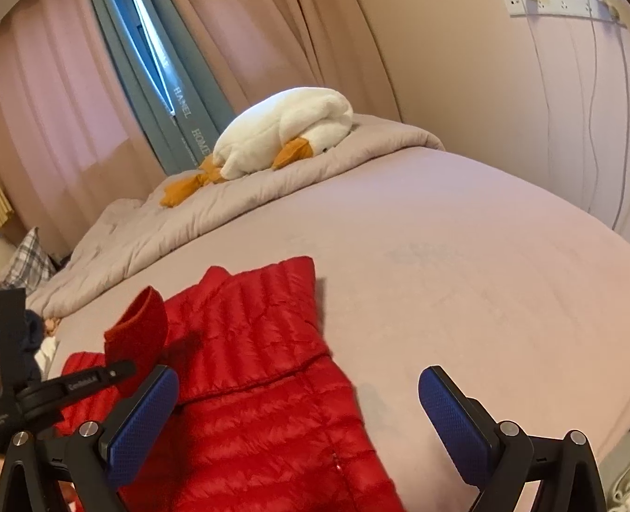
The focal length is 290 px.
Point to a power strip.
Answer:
(557, 2)

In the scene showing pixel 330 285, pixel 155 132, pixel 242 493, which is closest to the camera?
pixel 242 493

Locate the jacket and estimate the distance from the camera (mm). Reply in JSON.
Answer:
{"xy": [264, 422], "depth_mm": 232}

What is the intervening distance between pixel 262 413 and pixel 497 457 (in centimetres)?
23.4

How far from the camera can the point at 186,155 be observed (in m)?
1.300

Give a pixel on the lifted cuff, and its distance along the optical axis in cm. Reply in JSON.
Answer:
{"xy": [141, 329], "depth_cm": 24.3}

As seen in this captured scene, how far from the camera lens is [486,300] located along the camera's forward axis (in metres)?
0.290

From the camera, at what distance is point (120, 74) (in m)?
0.960

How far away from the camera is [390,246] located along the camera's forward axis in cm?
43.5

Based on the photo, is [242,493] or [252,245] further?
[252,245]

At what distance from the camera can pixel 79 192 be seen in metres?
1.166

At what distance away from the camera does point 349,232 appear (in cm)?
50.9

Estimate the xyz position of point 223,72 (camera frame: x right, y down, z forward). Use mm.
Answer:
(-413, -887, 1128)

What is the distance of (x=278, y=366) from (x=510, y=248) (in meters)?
0.342

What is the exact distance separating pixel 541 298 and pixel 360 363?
229 mm

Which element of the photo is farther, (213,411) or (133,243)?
(133,243)

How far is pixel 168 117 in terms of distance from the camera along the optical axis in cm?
116.6

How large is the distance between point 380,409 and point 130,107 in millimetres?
1553

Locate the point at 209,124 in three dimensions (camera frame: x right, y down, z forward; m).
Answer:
(-0.508, -0.663, 1.259)

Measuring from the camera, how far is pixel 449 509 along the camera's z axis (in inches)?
5.29
